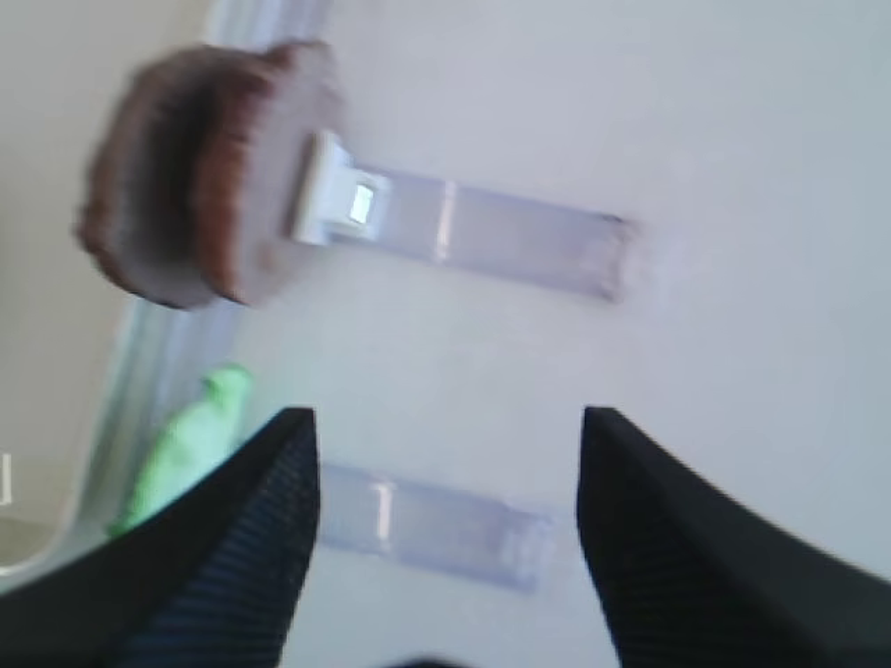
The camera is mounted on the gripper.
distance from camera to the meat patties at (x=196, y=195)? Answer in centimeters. 19.0 centimeters
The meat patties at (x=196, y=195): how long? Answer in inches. 3.3 inches
